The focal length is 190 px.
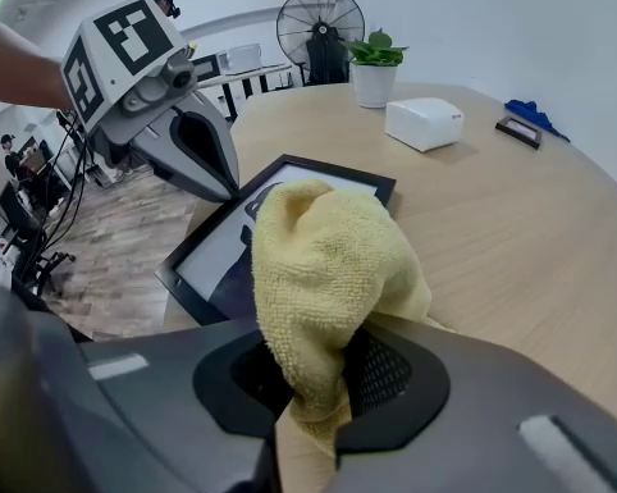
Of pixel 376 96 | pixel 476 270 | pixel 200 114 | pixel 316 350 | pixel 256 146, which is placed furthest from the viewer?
pixel 376 96

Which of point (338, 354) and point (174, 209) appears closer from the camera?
point (338, 354)

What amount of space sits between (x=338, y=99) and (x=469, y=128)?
338mm

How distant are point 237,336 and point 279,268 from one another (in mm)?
32

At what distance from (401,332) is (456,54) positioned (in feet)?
4.158

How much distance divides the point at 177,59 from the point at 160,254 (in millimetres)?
1460

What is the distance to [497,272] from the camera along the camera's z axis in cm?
12.1

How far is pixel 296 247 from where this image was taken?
0.079 metres

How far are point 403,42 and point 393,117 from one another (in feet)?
4.688

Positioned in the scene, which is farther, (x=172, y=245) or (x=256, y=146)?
(x=172, y=245)

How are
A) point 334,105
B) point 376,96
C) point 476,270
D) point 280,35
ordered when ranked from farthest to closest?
point 280,35 > point 334,105 > point 376,96 > point 476,270

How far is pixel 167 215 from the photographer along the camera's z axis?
1438mm

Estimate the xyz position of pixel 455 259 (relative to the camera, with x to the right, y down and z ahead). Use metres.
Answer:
(0.121, 0.015, 0.137)

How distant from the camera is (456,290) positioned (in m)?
0.123

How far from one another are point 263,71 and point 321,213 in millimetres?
1975

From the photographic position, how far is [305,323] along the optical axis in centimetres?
7.1

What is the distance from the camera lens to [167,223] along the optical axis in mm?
1383

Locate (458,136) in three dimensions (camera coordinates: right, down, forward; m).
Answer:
(0.244, -0.171, 0.226)

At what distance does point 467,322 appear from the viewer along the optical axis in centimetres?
10.9

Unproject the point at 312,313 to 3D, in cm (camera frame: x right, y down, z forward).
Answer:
(0.1, 2.4, 7.1)

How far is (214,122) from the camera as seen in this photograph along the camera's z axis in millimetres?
160

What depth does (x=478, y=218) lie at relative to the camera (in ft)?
0.507

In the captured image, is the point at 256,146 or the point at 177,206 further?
the point at 177,206
